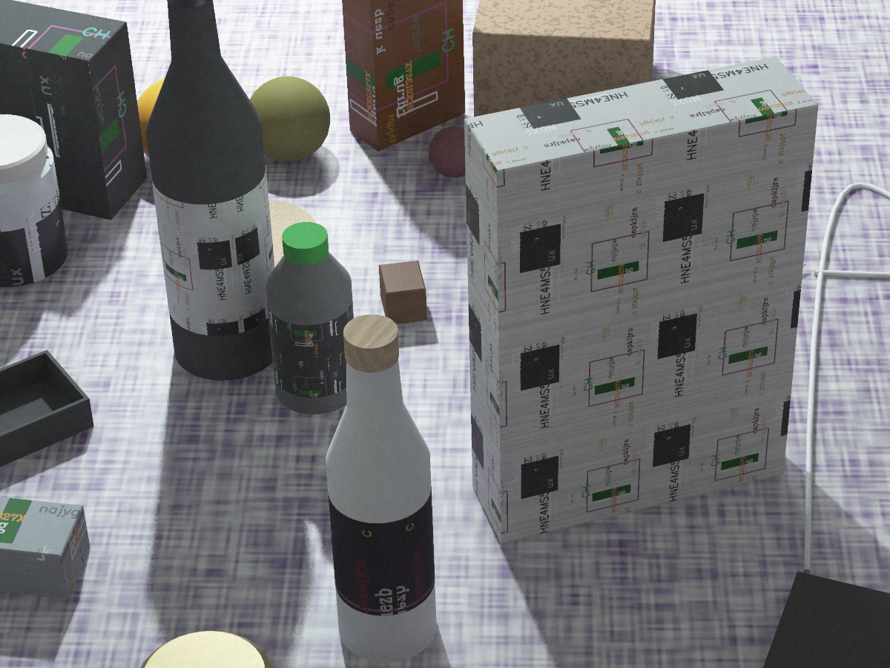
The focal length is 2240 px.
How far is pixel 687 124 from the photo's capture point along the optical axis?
127.5 centimetres

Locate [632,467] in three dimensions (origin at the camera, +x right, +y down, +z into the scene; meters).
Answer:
(0.119, 0.084, 1.418)

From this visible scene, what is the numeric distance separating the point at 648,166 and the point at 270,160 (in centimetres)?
55.6

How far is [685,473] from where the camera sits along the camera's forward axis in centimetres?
143.7

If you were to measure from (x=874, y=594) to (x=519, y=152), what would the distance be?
0.347m

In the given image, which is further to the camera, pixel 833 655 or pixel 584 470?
pixel 584 470

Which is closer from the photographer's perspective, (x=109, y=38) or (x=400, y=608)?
(x=400, y=608)

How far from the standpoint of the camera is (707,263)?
133.4 centimetres

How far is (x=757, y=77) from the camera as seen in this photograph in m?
1.312

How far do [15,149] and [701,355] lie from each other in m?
0.531

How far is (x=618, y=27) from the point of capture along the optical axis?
5.720 feet

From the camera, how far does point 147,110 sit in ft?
5.645

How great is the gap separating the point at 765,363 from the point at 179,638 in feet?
1.371

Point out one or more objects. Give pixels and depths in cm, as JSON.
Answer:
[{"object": "bottle", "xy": [308, 321], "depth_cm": 147.6}, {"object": "block", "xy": [403, 292], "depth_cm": 158.4}]

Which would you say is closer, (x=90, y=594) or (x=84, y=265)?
(x=90, y=594)

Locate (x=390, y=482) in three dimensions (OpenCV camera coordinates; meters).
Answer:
(-0.031, 0.083, 1.259)

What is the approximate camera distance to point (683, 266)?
132.9 centimetres

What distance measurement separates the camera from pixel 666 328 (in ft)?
4.446
